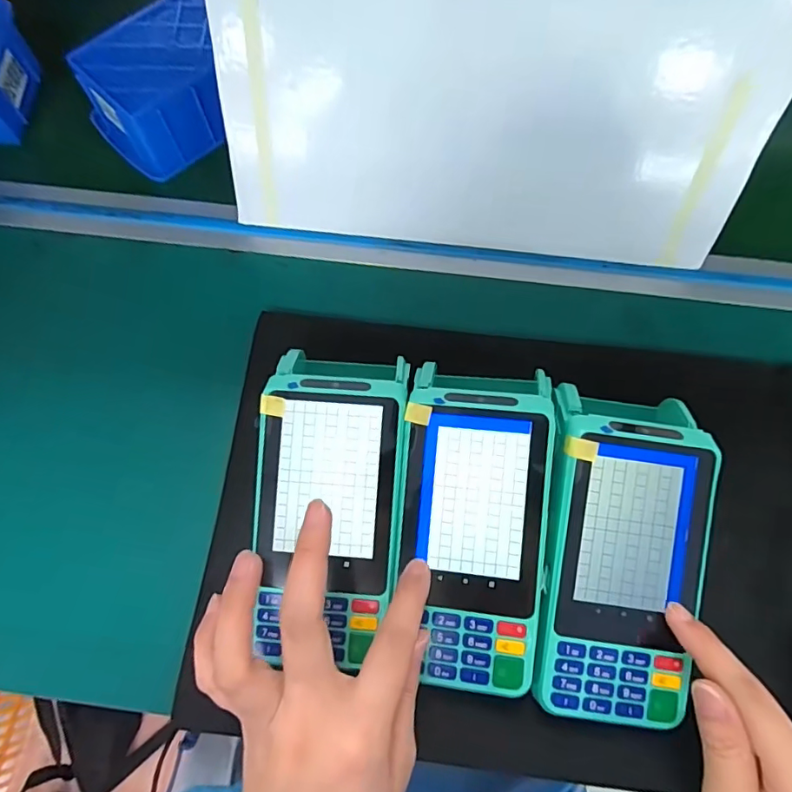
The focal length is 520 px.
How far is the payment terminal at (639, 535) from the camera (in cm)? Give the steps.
Opposite edges: (644, 404), (599, 723)
Real size ~ 17.0 cm
Size in pixels = sqrt((644 - 599)**2 + (723 - 404)**2) = 322 px
Depth = focal length * real size / size in pixels = 520 * 17.0 / 322 = 27.5 cm
